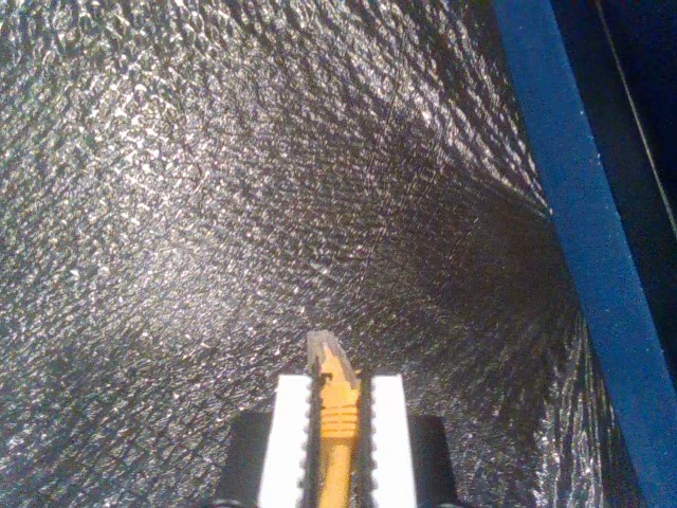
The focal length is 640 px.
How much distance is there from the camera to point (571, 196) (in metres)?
0.445

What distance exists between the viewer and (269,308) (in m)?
0.332

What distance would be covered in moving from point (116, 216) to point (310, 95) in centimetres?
12.6

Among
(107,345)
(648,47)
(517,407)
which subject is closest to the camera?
(107,345)

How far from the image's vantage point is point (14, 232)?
0.311m

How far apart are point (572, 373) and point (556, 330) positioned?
25 millimetres

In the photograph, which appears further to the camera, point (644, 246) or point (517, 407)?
point (644, 246)

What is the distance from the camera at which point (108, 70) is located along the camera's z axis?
341 mm

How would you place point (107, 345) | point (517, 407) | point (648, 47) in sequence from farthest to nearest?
point (648, 47), point (517, 407), point (107, 345)

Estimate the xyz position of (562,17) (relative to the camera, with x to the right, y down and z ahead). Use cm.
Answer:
(15.9, -17.2, 47.8)

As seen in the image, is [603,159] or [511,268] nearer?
[511,268]

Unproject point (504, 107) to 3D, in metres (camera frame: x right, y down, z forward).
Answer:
(0.098, -0.089, 0.401)

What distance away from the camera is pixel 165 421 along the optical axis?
30.6cm

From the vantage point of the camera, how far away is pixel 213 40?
0.360m

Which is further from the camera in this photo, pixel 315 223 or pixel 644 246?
pixel 644 246

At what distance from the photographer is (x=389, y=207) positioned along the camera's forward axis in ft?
1.192

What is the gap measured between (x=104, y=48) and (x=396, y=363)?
8.94 inches

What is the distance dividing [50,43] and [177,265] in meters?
0.134

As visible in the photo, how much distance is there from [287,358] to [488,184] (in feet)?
0.520

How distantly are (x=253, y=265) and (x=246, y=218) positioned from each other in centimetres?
2.5

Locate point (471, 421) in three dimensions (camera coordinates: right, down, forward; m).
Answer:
(0.066, 0.090, 0.341)

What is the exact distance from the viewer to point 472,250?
0.369 m

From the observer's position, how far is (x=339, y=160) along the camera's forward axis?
14.30 inches
